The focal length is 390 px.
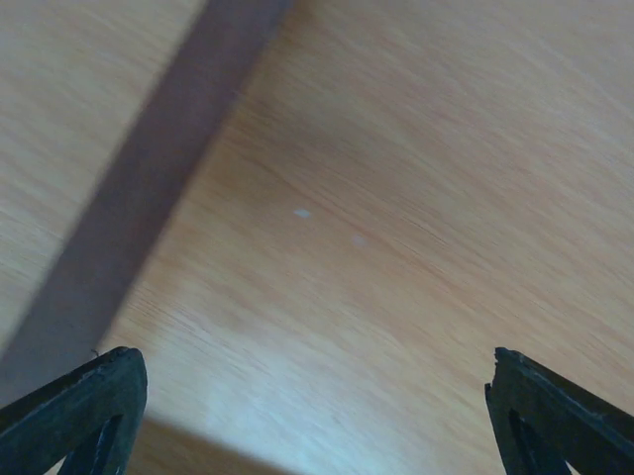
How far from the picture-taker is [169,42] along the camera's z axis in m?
0.150

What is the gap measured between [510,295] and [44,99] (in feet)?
0.679

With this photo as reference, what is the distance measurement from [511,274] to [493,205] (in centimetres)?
3.2

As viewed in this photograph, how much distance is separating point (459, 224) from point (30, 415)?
0.506 feet

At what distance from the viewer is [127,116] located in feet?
0.491

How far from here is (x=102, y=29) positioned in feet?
0.482

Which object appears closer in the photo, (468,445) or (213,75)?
(213,75)

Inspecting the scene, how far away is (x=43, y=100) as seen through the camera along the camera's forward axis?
0.478 feet

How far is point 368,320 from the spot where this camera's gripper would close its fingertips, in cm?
7.3

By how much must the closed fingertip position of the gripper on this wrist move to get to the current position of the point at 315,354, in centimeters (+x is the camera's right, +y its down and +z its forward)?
(0.0, 1.7, 6.8)

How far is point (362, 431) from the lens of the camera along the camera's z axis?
0.167 metres

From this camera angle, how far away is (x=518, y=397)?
0.079 metres

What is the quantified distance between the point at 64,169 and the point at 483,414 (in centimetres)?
20.4

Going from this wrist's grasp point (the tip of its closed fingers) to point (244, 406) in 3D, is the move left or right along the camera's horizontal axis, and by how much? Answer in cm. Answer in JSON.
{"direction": "left", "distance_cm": 3.0}

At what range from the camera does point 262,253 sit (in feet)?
0.519

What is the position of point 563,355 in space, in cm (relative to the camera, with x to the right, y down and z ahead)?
(11.4, 5.5, 17.5)

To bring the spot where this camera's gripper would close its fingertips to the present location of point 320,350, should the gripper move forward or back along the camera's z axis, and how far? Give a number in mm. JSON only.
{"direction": "forward", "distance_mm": 68}

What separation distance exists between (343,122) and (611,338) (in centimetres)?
15.8

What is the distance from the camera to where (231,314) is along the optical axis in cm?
15.8

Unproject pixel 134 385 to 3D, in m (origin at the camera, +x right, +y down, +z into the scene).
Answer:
(-0.042, 0.035, 0.090)

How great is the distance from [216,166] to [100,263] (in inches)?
2.33

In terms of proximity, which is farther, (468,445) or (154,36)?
(468,445)

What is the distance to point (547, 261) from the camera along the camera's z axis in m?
0.172

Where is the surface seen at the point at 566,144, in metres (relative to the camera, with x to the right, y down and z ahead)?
(0.112, -0.040, 0.170)
